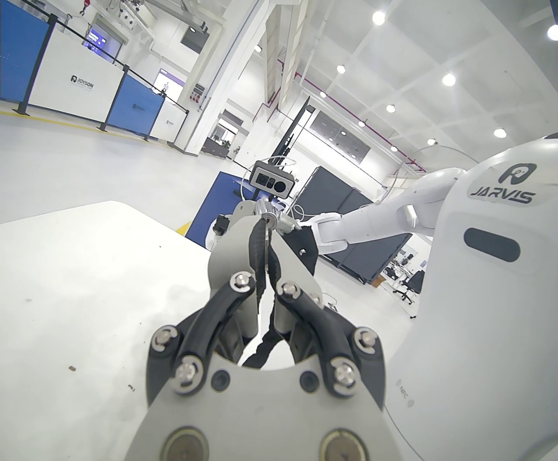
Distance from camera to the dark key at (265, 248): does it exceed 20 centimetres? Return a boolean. False
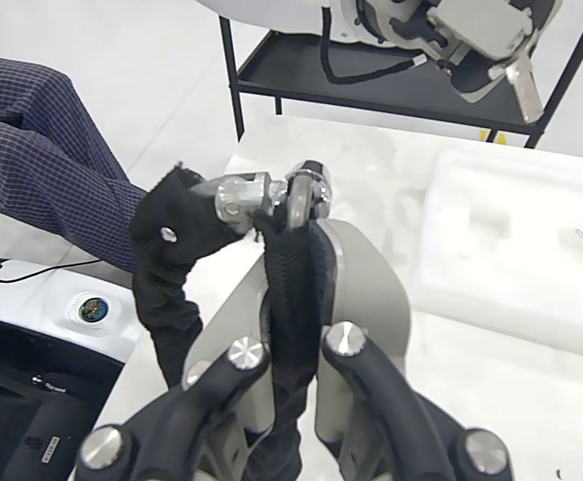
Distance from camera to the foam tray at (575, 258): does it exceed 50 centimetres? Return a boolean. False
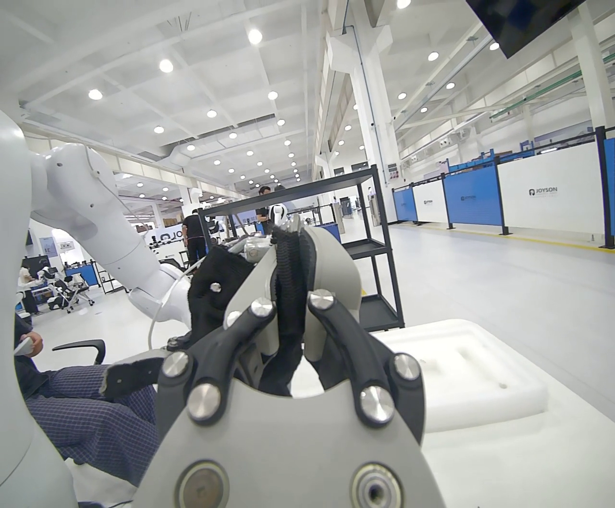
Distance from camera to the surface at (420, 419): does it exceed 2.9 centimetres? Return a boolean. True
